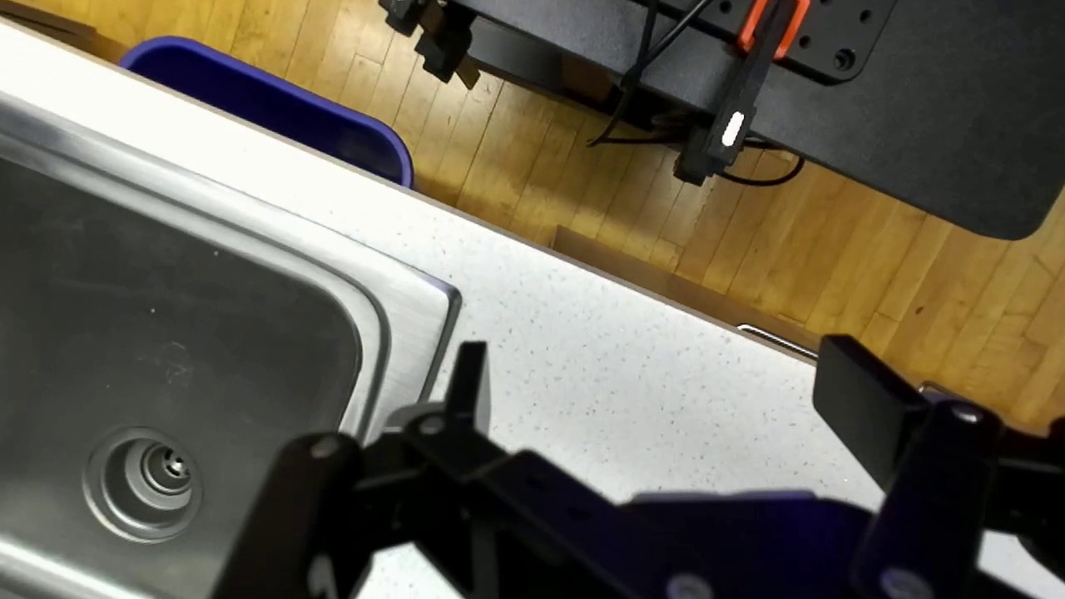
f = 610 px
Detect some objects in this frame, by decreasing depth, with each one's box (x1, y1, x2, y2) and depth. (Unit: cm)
dark blue plastic bin: [119, 37, 413, 187]; 78.9 cm
stainless steel sink: [0, 98, 458, 597]; 54.2 cm

